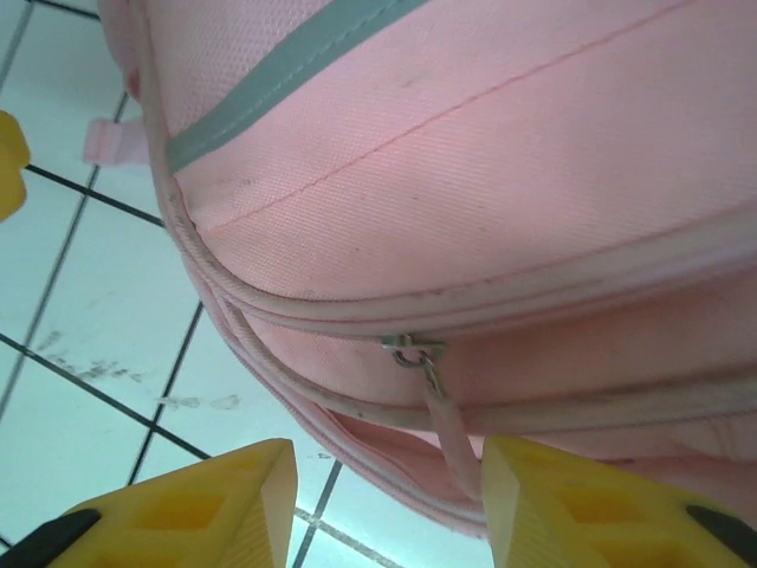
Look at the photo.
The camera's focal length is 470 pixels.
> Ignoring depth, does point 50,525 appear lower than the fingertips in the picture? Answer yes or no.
yes
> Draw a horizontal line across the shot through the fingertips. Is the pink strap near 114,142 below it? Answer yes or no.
no
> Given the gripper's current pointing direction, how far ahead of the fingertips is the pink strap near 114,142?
21.0 cm
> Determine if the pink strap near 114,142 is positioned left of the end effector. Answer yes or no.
yes
